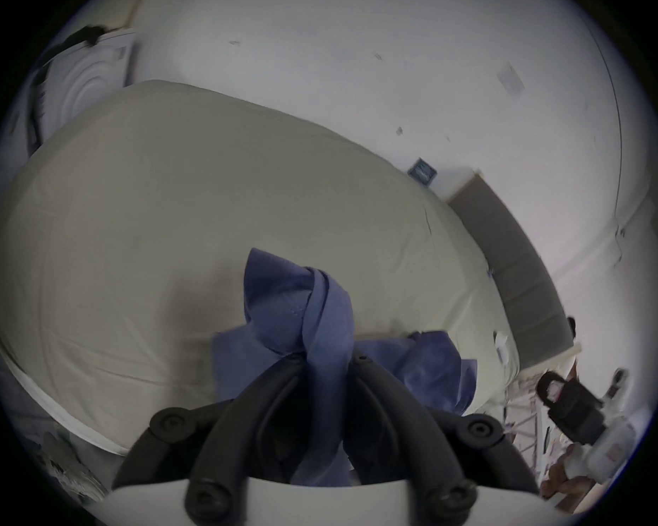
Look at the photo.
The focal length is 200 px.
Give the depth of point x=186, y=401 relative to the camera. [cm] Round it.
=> 14 cm
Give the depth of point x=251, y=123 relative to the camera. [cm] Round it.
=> 54 cm
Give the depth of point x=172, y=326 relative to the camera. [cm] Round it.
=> 18 cm
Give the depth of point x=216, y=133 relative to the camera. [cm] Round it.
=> 42 cm
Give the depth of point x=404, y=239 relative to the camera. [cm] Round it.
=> 54 cm
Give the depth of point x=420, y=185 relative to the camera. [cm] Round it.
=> 105 cm
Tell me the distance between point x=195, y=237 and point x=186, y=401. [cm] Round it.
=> 22 cm
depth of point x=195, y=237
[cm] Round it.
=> 25 cm
